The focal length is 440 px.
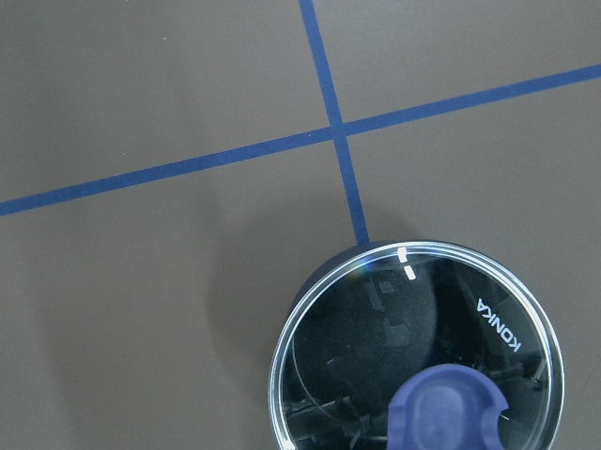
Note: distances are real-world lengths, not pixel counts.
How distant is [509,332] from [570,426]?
15.9 centimetres

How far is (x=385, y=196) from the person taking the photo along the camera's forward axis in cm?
33.9

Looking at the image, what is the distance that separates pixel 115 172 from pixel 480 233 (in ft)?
0.94

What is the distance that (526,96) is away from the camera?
1.113 ft

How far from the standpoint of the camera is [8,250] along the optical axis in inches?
13.06

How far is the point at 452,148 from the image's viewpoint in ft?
1.11

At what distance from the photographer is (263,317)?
0.34 metres

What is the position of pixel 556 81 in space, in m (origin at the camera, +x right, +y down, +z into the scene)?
(0.200, -0.114, 0.339)

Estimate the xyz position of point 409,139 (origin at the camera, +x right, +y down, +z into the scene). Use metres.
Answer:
(0.085, -0.068, 0.338)

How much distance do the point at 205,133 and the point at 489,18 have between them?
237mm

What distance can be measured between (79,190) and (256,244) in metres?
0.14

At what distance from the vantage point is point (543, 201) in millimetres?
343

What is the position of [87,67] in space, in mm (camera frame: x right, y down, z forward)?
(-161, -120, 328)

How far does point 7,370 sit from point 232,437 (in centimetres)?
18.2

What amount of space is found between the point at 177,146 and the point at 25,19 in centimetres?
14.8

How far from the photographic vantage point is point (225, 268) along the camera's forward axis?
0.34m

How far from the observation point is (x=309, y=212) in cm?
33.8

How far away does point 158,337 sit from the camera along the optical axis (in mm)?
337
